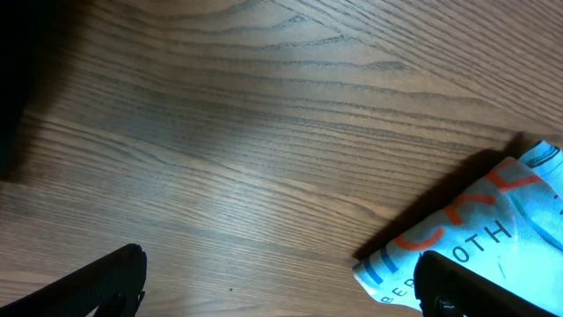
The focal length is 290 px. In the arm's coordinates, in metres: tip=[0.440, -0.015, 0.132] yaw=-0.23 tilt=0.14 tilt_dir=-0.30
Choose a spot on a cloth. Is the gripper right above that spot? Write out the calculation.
Cloth: at (495, 232)
Spot straight below the gripper: (256, 122)
Error right in the image ≈ 0.193 m
Error up in the image ≈ -0.085 m
Image right, in the arm's axes = (cos(yaw), sin(yaw)) = (cos(-0.23), sin(-0.23)) = (0.974, -0.228)
Image up, in the arm's axes = (-sin(yaw), cos(yaw)) = (0.228, 0.974)
Move = error right × image right + error up × image up = 0.193 × (0.974, -0.228) + (-0.085) × (0.228, 0.974) = (0.169, -0.127) m
Goal = tip + move = (0.440, -0.015) + (0.169, -0.127) = (0.609, -0.142) m
Distance to move = √(0.169² + (-0.127)²) = 0.211 m
Lined up (within 0.02 m)? 0.211 ≥ 0.02, so no
